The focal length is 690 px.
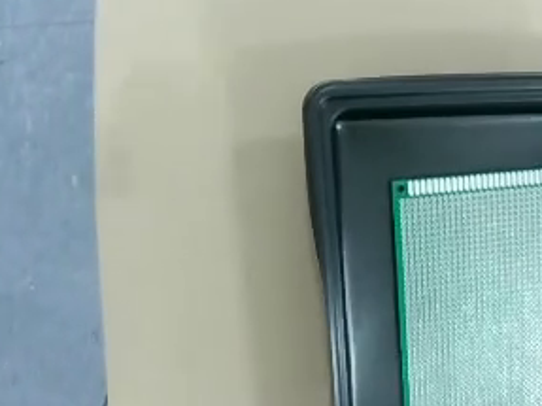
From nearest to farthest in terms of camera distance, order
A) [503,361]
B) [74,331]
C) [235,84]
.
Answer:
[235,84]
[503,361]
[74,331]

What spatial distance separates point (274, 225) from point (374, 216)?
0.125 ft

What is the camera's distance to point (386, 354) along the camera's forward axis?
0.867ft

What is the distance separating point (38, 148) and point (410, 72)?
95.9cm

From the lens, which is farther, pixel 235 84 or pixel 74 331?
pixel 74 331

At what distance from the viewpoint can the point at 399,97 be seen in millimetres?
221

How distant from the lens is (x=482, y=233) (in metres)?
0.260

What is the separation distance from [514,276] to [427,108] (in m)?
0.084

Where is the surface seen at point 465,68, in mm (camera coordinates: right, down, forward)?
(75, -53, 253)

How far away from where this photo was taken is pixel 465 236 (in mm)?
259

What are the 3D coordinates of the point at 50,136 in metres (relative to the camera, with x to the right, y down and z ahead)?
(-0.371, -0.112, 1.099)

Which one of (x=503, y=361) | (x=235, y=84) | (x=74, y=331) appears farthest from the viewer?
(x=74, y=331)

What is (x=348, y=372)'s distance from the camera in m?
0.244

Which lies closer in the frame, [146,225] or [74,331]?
[146,225]

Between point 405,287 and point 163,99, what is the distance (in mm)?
117

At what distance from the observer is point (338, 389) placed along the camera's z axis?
0.772 feet

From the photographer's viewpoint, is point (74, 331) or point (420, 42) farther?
point (74, 331)

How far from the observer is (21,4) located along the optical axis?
3.491 ft

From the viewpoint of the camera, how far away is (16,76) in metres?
1.081

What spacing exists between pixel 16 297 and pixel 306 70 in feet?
3.350

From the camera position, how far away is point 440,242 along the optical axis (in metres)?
0.259

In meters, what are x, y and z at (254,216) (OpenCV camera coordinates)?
(-0.006, 0.005, 0.256)

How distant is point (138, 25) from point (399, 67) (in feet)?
0.324
